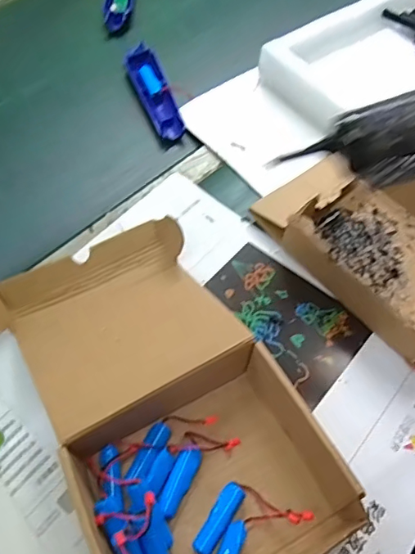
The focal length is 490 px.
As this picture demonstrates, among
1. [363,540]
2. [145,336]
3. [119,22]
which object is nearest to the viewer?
[363,540]

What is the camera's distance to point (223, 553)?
1.072 ft

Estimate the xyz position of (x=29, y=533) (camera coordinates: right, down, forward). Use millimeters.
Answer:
(-127, 183, 340)

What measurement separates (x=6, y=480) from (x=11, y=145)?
36.6 cm

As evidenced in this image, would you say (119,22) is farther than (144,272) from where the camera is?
Yes

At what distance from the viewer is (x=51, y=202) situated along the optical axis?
20.88 inches

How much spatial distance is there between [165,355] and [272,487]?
12.8 centimetres

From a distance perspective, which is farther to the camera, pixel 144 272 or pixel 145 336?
pixel 144 272

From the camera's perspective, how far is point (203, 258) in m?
0.476

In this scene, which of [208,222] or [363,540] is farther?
[208,222]

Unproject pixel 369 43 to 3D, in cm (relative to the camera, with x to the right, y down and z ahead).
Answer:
(20.9, -30.0, 65.1)

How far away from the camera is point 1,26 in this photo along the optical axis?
662 mm

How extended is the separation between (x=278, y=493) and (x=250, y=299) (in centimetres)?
17.0

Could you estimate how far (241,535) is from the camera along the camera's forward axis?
13.06 inches

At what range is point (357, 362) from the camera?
0.423m

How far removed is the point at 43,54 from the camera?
639mm

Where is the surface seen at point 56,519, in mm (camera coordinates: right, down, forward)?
(-110, 177, 348)

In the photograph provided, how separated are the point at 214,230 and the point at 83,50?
0.340 metres

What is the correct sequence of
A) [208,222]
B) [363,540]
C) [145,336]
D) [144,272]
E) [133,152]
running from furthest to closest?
[133,152]
[208,222]
[144,272]
[145,336]
[363,540]

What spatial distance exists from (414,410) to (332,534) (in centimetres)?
12.2

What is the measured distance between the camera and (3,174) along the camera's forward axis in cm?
53.3

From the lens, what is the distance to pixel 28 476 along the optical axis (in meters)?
0.363

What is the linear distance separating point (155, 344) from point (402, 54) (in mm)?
501
